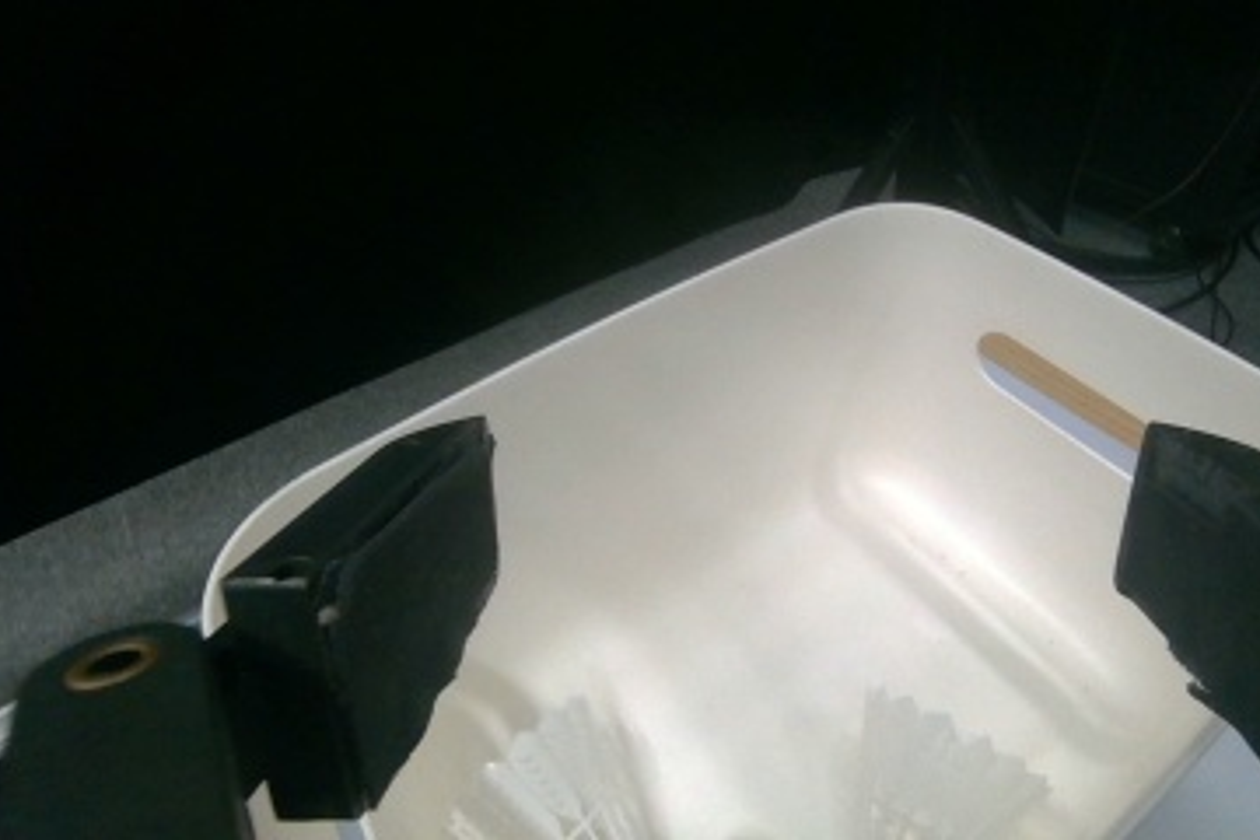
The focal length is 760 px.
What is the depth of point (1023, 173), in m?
1.348
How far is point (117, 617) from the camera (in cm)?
107.8
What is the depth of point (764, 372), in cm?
29.9
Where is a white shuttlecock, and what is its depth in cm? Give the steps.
Pixel: (946, 792)
Endpoints: (862, 764), (1023, 764)
Span in the image = 1023 - 862 = 161 px
Actual span ≈ 5.7 cm
Distance = focal length × actual span / span in the image = 760 × 5.7 / 161 = 26.9 cm
